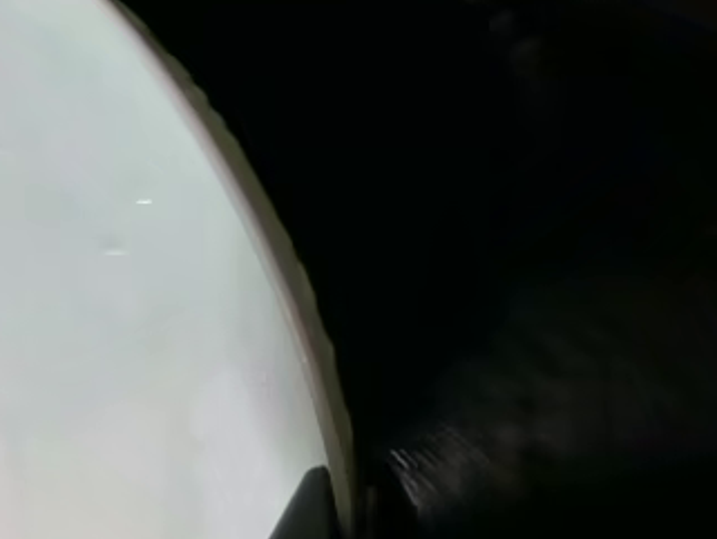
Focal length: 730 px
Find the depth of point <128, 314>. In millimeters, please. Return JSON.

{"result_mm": 123}

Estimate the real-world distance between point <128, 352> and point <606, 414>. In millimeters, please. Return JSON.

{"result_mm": 82}

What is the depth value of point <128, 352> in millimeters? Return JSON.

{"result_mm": 124}

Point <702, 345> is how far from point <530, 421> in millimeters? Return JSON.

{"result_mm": 30}

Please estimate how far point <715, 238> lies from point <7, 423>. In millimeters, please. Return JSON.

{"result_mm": 126}

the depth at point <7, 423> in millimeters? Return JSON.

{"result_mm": 130}

